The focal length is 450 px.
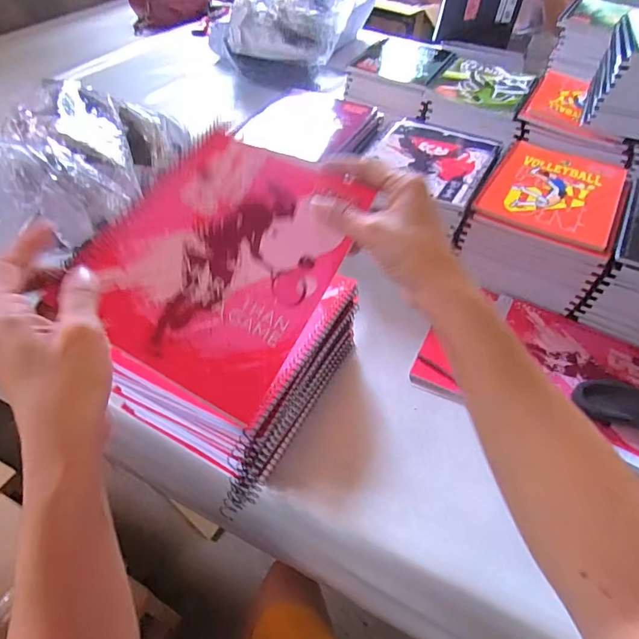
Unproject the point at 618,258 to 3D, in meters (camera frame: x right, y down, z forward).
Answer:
(0.313, -0.064, 0.467)

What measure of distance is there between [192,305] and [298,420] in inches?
7.13

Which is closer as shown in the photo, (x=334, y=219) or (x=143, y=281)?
(x=143, y=281)

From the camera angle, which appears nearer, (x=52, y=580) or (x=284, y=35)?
(x=52, y=580)

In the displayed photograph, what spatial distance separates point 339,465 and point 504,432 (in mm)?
181

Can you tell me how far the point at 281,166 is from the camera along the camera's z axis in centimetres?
36.1

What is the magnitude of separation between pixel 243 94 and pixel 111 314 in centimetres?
84.0

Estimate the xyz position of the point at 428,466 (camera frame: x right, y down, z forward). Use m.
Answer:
(0.101, 0.137, 0.415)

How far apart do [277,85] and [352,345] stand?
0.694 metres

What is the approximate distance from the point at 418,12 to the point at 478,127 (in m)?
1.403

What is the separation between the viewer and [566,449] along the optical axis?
261mm

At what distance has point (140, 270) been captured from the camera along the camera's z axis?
295 millimetres

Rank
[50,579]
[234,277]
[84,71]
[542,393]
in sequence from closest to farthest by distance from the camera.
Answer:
[50,579] < [542,393] < [234,277] < [84,71]

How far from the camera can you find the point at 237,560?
3.162ft

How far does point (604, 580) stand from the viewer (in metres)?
0.230

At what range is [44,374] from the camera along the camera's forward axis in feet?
0.743

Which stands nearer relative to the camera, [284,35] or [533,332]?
[533,332]

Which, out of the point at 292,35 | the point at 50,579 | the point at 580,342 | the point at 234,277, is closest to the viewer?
the point at 50,579

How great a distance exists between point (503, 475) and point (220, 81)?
1042 millimetres

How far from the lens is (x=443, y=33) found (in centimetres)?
102.0

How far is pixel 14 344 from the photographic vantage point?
22.9 cm

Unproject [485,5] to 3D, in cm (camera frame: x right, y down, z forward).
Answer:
(37.0, -69.9, 99.1)

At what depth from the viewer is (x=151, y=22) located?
1.113 m
